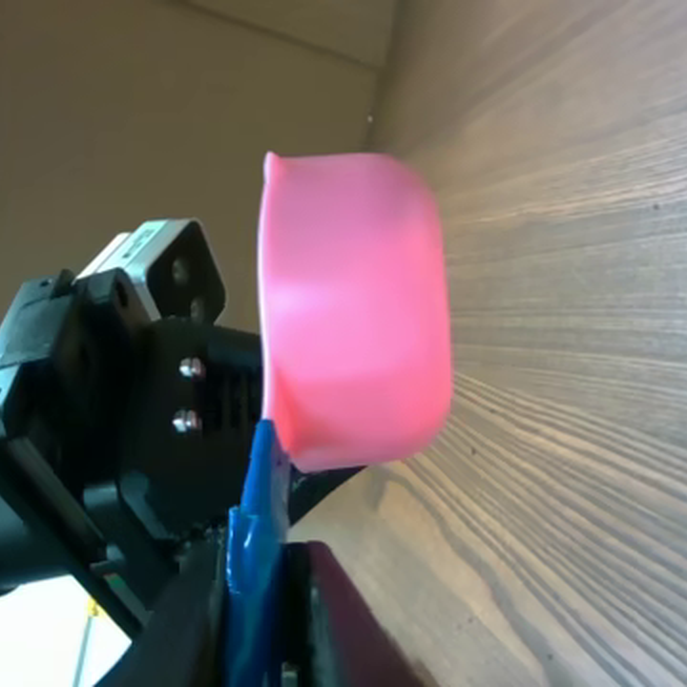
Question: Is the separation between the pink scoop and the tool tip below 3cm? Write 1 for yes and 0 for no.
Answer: 0

